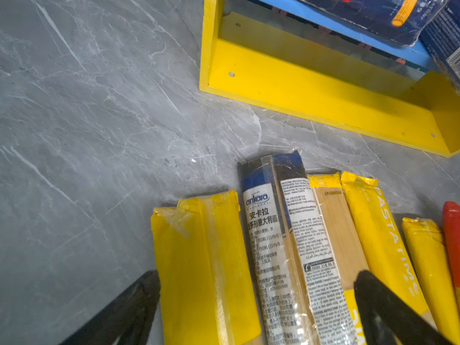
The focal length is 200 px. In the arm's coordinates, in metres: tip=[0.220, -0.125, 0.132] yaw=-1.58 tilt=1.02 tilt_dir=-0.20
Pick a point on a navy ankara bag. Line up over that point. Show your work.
Navy ankara bag: pixel (260, 222)
Going straight down, the gripper lands at: (223, 287)
Offset right in the image ≈ 0.034 m
Offset up in the image ≈ 0.056 m
Image right, in the arm's axes = (cos(yaw), sin(yaw)) = (cos(-1.58), sin(-1.58)) = (-0.009, -1.000)
Image up, in the arm's axes = (-sin(yaw), cos(yaw)) = (1.000, -0.009)
Move = offset right × image right + offset up × image up = 0.034 × (-0.009, -1.000) + 0.056 × (1.000, -0.009) = (0.056, -0.035) m
Target = tip + move = (0.220, -0.125) + (0.056, -0.035) = (0.276, -0.160) m
Length of the move = √(0.056² + (-0.035)²) = 0.066 m
Lined up before the move (within 0.02 m)? 0.066 ≥ 0.02, so no
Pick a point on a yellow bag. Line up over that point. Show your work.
Yellow bag: pixel (201, 266)
Going straight down, the gripper lands at: (223, 287)
Offset right in the image ≈ -0.021 m
Offset up in the image ≈ 0.016 m
Image right, in the arm's axes = (cos(yaw), sin(yaw)) = (cos(-1.58), sin(-1.58)) = (-0.009, -1.000)
Image up, in the arm's axes = (-sin(yaw), cos(yaw)) = (1.000, -0.009)
Move = offset right × image right + offset up × image up = -0.021 × (-0.009, -1.000) + 0.016 × (1.000, -0.009) = (0.016, 0.021) m
Target = tip + move = (0.220, -0.125) + (0.016, 0.021) = (0.236, -0.104) m
Length of the move = √(0.016² + 0.021²) = 0.026 m
Lined up before the move (within 0.02 m)? 0.026 ≥ 0.02, so no
